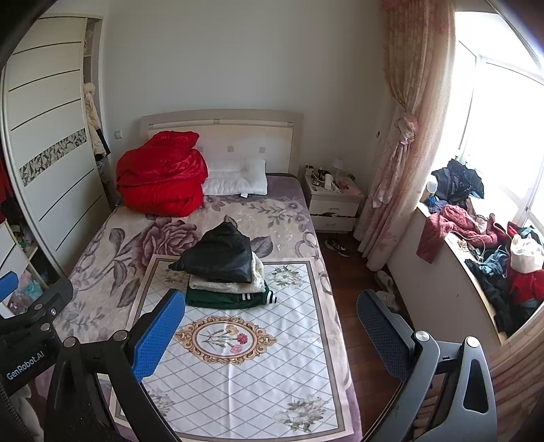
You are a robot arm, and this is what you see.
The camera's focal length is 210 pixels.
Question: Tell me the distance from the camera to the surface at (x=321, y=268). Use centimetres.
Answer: 98.8 cm

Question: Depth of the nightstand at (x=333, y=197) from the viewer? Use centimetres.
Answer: 161.3 cm

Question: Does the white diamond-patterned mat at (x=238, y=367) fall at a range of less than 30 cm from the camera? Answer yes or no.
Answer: no

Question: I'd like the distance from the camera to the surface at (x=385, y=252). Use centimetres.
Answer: 142.3 cm

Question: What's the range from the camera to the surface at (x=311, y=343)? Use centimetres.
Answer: 68.9 cm

